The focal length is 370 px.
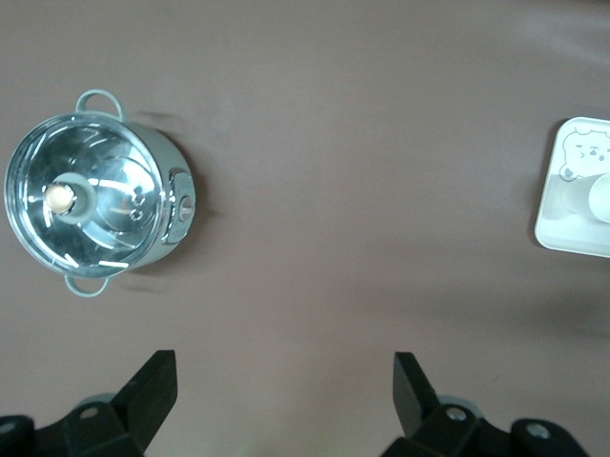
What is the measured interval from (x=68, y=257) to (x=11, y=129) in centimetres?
29.8

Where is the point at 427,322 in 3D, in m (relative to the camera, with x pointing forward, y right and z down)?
(0.663, 0.215, 0.162)

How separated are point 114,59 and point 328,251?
50.3 cm

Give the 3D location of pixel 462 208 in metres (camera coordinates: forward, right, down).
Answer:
(0.636, 0.267, -0.043)

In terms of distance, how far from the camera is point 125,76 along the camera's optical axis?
641 mm

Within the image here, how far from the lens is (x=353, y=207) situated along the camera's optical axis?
647 mm

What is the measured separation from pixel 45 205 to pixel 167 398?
53.9cm

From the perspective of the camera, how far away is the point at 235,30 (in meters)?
0.623

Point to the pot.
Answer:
(93, 210)

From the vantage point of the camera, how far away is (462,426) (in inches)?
3.93

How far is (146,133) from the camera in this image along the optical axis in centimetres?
55.4

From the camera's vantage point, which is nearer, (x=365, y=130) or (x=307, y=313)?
(x=365, y=130)

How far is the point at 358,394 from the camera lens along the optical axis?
0.687 meters

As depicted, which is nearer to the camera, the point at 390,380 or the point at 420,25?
the point at 420,25

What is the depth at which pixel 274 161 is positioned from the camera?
0.645 meters

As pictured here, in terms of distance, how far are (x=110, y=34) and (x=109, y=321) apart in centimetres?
51.7

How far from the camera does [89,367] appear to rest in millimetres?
711

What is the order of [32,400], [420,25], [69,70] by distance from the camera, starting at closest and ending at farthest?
[420,25]
[69,70]
[32,400]
